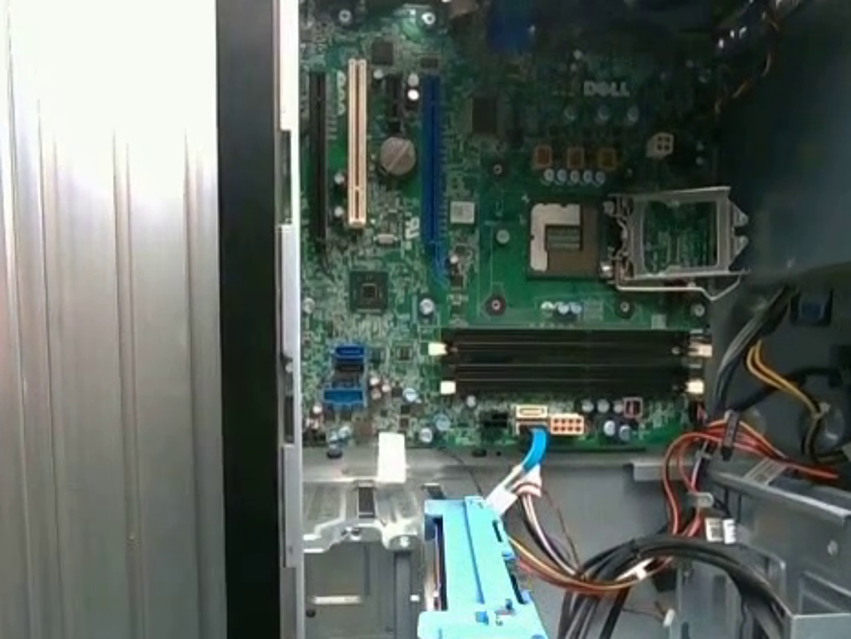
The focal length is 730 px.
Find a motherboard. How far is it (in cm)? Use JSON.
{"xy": [520, 233], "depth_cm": 40.7}
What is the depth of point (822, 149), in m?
0.33
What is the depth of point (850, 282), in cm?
40.0
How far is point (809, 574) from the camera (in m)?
0.33
